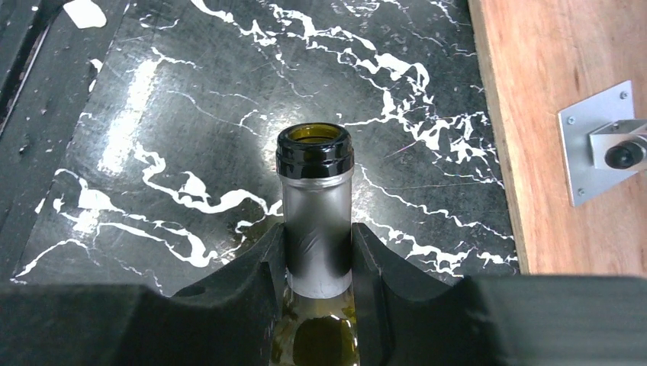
How far into the scene is point x=466, y=195, counting from the camera? -> 30.5 centimetres
Which is closest to the camera between point x=17, y=193 and point x=531, y=235? -> point x=17, y=193
Is distance camera to point x=305, y=94 smaller than 10 centimetres? Write 1 for yes and 0 for no. -> 0
Any idea how far point x=250, y=27 is from point x=213, y=86? -> 4.8 centimetres
Find the depth of point x=230, y=296. -> 6.7 centimetres
Please determine how far apart point x=17, y=193 and point x=230, y=296 are. -> 22.1 centimetres
Length of the straight line joining point x=305, y=94 and point x=531, y=235? -> 25.6 centimetres
